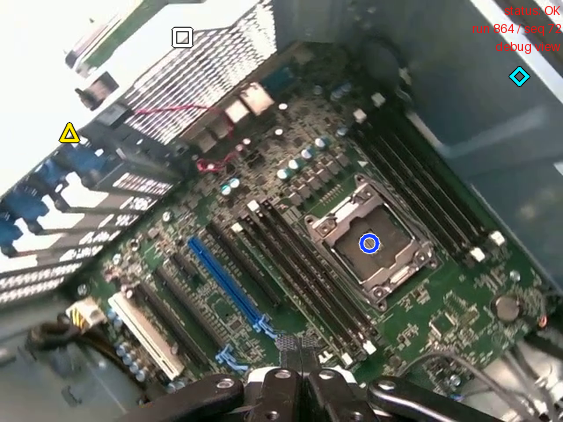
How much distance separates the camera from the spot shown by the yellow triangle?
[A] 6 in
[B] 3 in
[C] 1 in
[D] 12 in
[A]
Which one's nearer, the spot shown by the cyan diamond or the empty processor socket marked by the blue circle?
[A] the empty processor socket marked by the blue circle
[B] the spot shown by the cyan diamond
[B]
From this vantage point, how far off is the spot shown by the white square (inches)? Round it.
6 in
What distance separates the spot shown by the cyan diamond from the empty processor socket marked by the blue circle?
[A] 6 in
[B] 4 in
[A]
